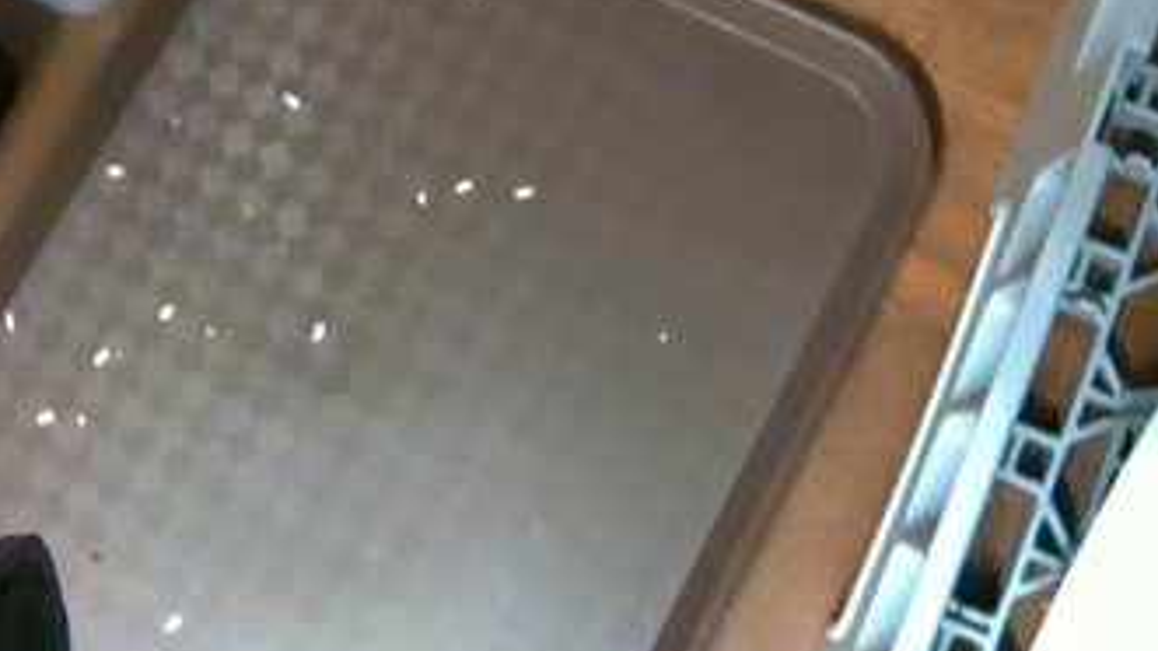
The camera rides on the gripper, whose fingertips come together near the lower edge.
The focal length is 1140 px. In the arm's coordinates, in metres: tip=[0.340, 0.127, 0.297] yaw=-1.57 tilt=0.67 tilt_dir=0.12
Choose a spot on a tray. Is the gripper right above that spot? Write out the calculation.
Tray: at (421, 341)
Going straight down, the gripper lands at: (730, 524)
Gap right in the image ≈ -0.111 m
Gap up in the image ≈ 0.063 m
Image right, in the arm's axes = (cos(yaw), sin(yaw)) = (cos(-1.57), sin(-1.57)) = (0.001, -1.000)
Image up, in the arm's axes = (-sin(yaw), cos(yaw)) = (1.000, 0.001)
Move = gap right · image right + gap up · image up = -0.111 · (0.001, -1.000) + 0.063 · (1.000, 0.001) = (0.063, 0.111) m
Target = tip + move = (0.340, 0.127) + (0.063, 0.111) = (0.403, 0.238) m
Distance to move = √(0.063² + 0.111²) = 0.128 m
Lined up (within 0.02 m)? 0.128 ≥ 0.02, so no
